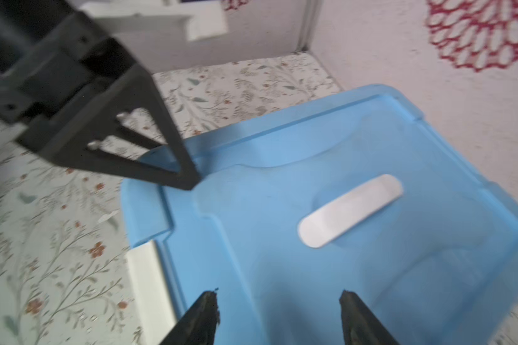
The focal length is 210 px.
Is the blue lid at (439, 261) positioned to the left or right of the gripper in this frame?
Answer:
Right, as far as I can tell.
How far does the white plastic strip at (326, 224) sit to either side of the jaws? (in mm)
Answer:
40 mm to the right or so.
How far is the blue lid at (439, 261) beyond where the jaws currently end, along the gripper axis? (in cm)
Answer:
Approx. 6.1 cm.
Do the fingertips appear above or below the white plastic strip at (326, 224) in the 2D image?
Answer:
In the 2D image, the fingertips are below the white plastic strip at (326, 224).
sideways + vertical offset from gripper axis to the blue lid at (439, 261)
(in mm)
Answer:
It's 130 mm to the right and 41 mm down.
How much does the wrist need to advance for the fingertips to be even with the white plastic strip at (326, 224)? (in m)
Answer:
It's 0.074 m.
